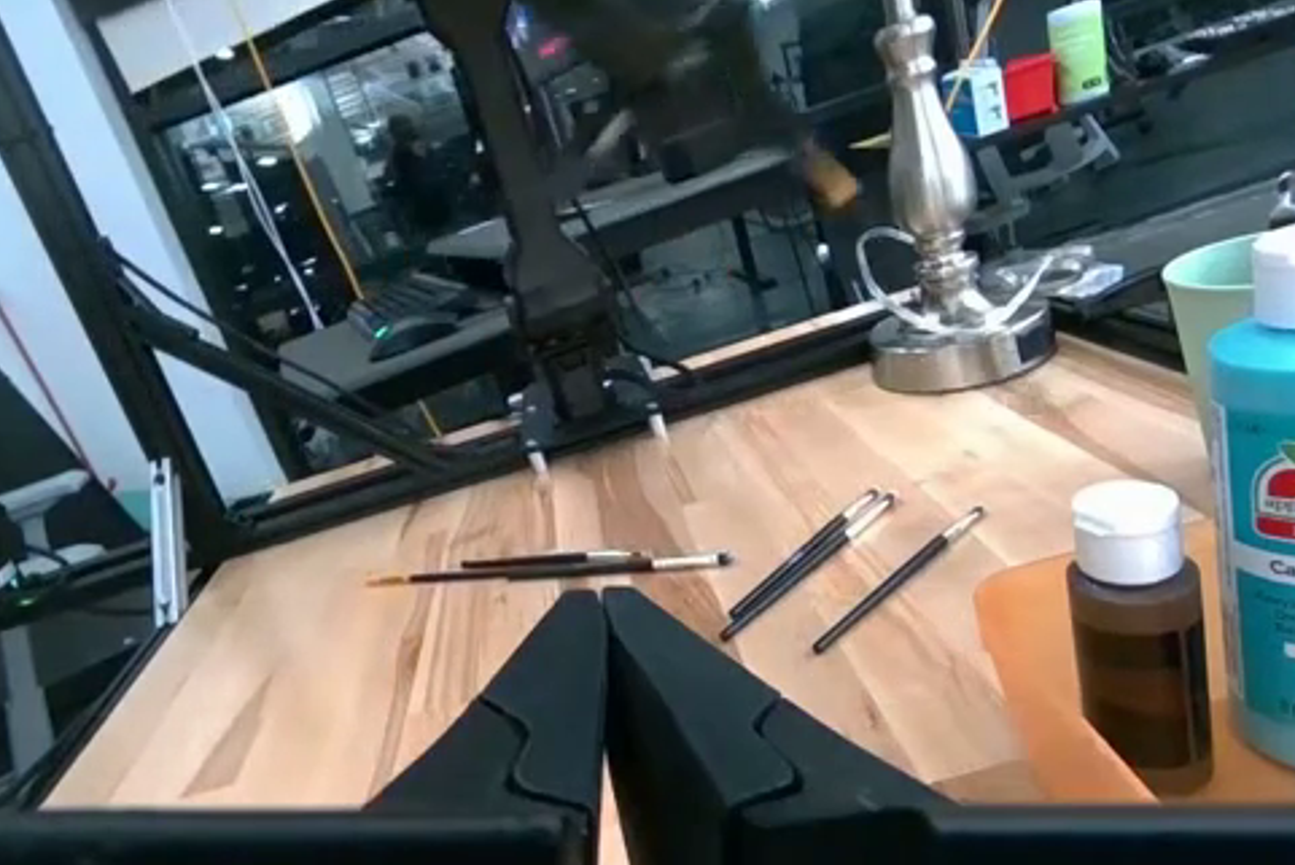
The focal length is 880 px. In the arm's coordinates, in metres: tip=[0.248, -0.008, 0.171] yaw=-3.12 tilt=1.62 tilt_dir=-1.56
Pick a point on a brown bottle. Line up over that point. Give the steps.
Brown bottle: at (1140, 645)
Going straight down, the gripper lands: below the picture
Offset right in the picture ≈ 0.135 m
Offset up in the picture ≈ 0.127 m
Picture right, in the arm's axes = (cos(yaw), sin(yaw)) = (cos(-3.12), sin(-3.12)) = (-1.000, -0.022)
Picture up, in the arm's axes = (-sin(yaw), cos(yaw)) = (0.022, -1.000)
Move = offset right × picture right + offset up × picture up = 0.135 × (-1.000, -0.022) + 0.127 × (0.022, -1.000) = (-0.132, -0.130) m
New position = tip + move = (0.248, -0.008) + (-0.132, -0.130) = (0.116, -0.138) m
Length of the move = √((-0.132)² + (-0.130)²) = 0.185 m
Lined up before the move (within 0.02 m)? 0.185 ≥ 0.02, so no
